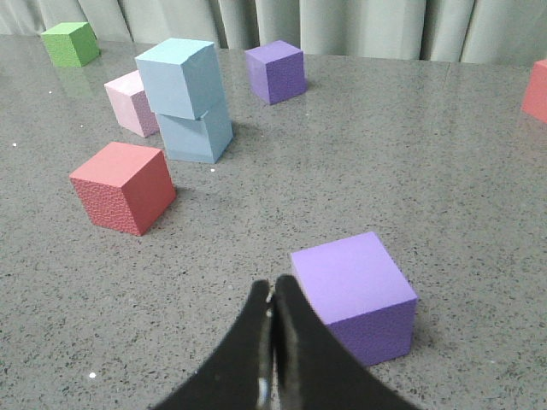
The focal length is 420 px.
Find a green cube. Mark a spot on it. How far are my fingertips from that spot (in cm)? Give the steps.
Where the fingertips would meet: at (281, 310), depth ≈ 11.7 cm
Green cube: at (69, 42), depth ≈ 74.1 cm
Forward = object depth - fingertip depth = 74.1 - 11.7 = 62.4 cm
Right of the fingertips ≈ -35.4 cm
Down from the fingertips ≈ -29.9 cm
Distance = √(forward² + right² + down²) = √(62.4² + (-35.4)² + (-29.9)²) = 77.7 cm
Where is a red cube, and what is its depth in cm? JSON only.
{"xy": [124, 185], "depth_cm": 36.8}
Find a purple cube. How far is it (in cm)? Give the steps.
Location: (350, 279)
Opposite edges: (326, 243), (400, 355)
Size in the image = √((400 - 326)² + (355 - 243)²) = 134 px
Real size ≈ 8.7 cm
Distance = focal length · real size / size in the image = 420 · 8.7 / 134 = 27.3 cm
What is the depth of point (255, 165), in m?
0.475
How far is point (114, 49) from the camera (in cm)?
82.4
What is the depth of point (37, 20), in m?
0.936
